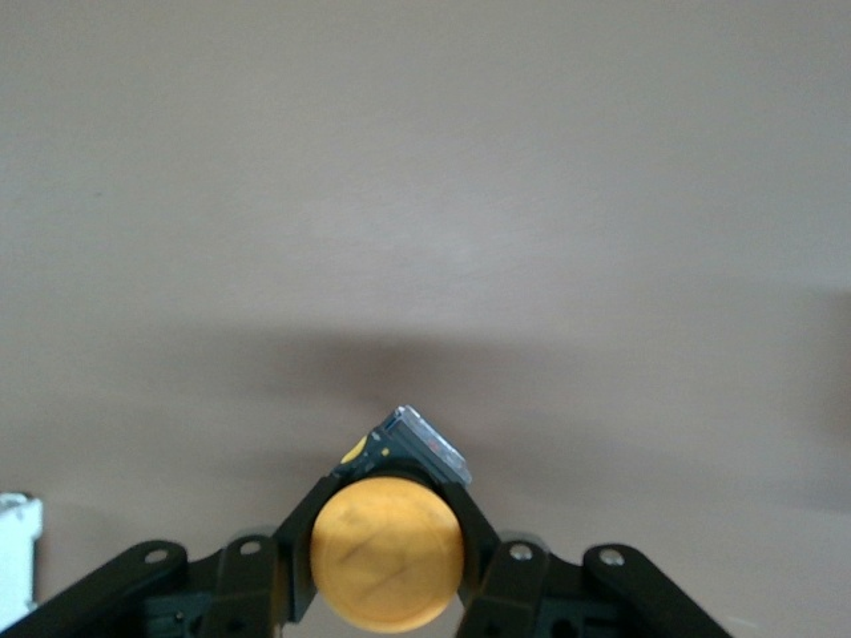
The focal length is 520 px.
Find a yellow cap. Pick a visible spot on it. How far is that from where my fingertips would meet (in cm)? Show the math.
Where the fingertips would meet: at (395, 508), depth ≈ 16.4 cm
Yellow cap: at (386, 541), depth ≈ 12.2 cm
Forward = object depth - fingertip depth = 12.2 - 16.4 = -4.2 cm
Right of the fingertips ≈ 0.1 cm
Down from the fingertips ≈ -0.7 cm
Total distance = √(forward² + right² + down²) = √((-4.2)² + 0.1² + (-0.7)²) = 4.3 cm
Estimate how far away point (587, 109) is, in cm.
24.5
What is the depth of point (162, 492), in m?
0.247
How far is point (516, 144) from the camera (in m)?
0.245
